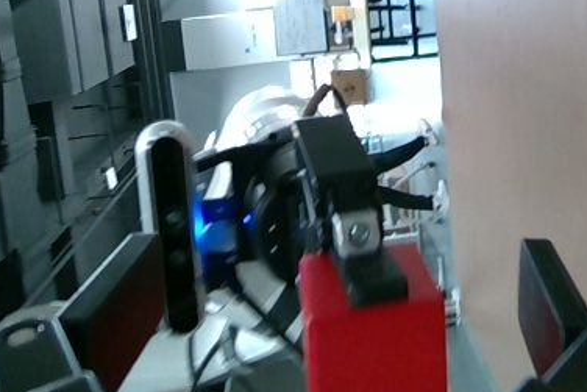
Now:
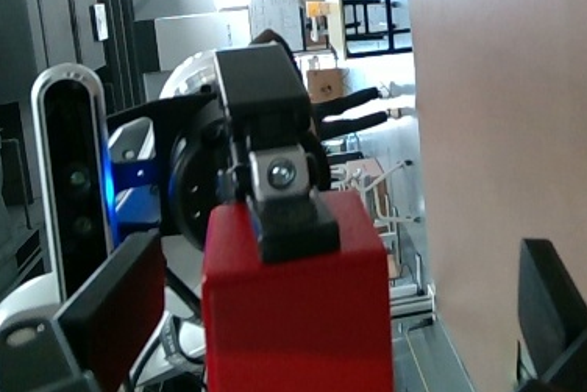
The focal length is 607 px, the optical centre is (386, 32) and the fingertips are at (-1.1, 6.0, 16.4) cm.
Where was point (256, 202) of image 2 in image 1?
[339, 256]
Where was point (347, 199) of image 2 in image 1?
[408, 252]
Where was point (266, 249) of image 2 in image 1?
[351, 296]
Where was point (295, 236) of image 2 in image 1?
[373, 287]
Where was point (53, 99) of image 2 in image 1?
[158, 153]
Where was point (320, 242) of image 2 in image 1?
[393, 292]
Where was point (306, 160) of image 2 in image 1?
[377, 221]
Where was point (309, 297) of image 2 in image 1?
[385, 334]
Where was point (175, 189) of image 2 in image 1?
[255, 227]
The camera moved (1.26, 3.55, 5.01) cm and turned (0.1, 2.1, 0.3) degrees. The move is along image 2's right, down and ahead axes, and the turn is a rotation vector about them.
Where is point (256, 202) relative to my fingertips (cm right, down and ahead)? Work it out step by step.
Match in image 1: (339, 256)
Lens distortion: small
Corrected for the turn = (339, 256) rotated by (-0.1, -2.1, -0.3) degrees = (318, 258)
Shift in x = 318 - 256 = 62 px
Pixels from centre = 318 - 386 = -68 px
Depth = (focal length * move right - pixels from centre * move ahead) / shift = (607 * 1.26 - (-68) * 5.01) / 62 = (764.82 - (-340.68)) / 62 = 1105.5 / 62 = 17.8 cm
Right of the camera = (x - centre x) * depth / focal length = (256 - 386) * 17.8 / 607 = -3.8 cm
Down from the camera = (y - centre y) * depth / focal length = (202 - 32) * 17.8 / 607 = 5.0 cm
From the fingertips = (right, down, depth) - fingertips = (-3.8, 5.0, 17.8) - (-1.1, 6.0, 16.4) = (-2.7, -1.0, 1.4) cm
Between the fingers? no
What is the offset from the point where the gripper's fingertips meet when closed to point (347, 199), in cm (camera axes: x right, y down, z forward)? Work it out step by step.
Match in image 1: (408, 252)
Lens distortion: small
Corrected for the turn = (408, 252) rotated by (-0.1, -2.1, -0.3) degrees = (387, 253)
Shift in y = 253 - 199 = 54 px
Pixels from centre = 253 - 32 = 221 px
Depth = (focal length * move down - pixels from centre * move ahead) / shift = (607 * 3.55 - 221 * 5.01) / 54 = (2154.85 - 1107.21) / 54 = 1047.64 / 54 = 19.4 cm
Right of the camera = (x - centre x) * depth / focal length = (347 - 386) * 19.4 / 607 = -1.2 cm
Down from the camera = (y - centre y) * depth / focal length = (199 - 32) * 19.4 / 607 = 5.3 cm
From the fingertips = (right, down, depth) - fingertips = (-1.2, 5.3, 19.4) - (-1.1, 6.0, 16.4) = (-0.1, -0.7, 3.0) cm
Between the fingers? no
